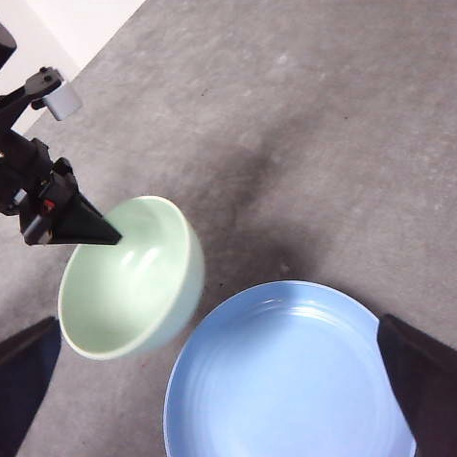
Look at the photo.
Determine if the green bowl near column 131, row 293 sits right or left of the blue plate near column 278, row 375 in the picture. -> Left
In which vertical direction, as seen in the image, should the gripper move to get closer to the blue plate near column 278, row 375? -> Down
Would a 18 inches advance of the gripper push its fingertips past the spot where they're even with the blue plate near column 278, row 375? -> Yes
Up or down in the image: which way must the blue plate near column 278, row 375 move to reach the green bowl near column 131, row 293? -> Up
